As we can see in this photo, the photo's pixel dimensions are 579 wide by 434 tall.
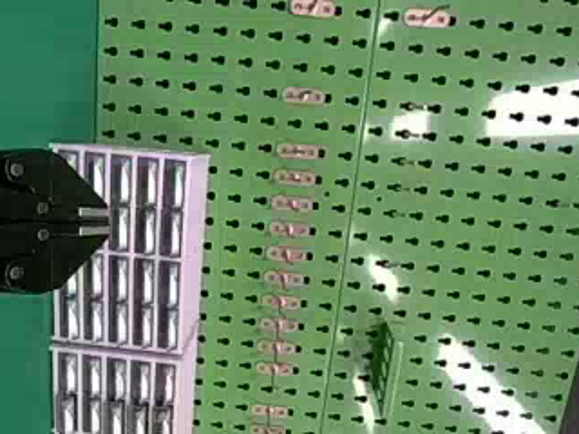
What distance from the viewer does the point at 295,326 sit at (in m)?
0.793

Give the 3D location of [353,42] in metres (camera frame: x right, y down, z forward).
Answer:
(0.116, -0.319, 0.722)

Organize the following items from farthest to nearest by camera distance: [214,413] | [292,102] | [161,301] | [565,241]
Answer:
[214,413] → [565,241] → [292,102] → [161,301]

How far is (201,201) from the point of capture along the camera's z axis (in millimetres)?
695

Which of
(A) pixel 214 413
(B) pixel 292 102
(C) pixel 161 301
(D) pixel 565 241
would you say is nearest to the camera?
(C) pixel 161 301

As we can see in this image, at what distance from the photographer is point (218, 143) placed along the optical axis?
75.1cm

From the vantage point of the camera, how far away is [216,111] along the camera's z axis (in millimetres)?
713

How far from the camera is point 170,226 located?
596 millimetres

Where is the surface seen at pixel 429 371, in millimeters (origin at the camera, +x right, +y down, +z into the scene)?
(286, 318, 818)

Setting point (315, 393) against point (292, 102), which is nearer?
point (292, 102)

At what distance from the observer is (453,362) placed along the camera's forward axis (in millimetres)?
815

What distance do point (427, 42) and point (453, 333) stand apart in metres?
0.558

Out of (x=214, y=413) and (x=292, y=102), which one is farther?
(x=214, y=413)

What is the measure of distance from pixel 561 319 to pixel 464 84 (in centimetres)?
50.1

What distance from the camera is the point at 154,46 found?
27.22 inches

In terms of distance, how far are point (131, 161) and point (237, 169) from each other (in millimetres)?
233

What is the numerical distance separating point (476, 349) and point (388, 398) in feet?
0.709

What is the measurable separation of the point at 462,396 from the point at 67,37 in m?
0.996

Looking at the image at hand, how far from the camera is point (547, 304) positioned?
797mm

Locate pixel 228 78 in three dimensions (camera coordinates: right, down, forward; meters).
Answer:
(-0.112, -0.252, 0.705)

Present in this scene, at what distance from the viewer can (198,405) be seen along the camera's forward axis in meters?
0.825

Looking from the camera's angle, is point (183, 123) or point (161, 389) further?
point (183, 123)

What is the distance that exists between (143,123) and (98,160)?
16.8 cm
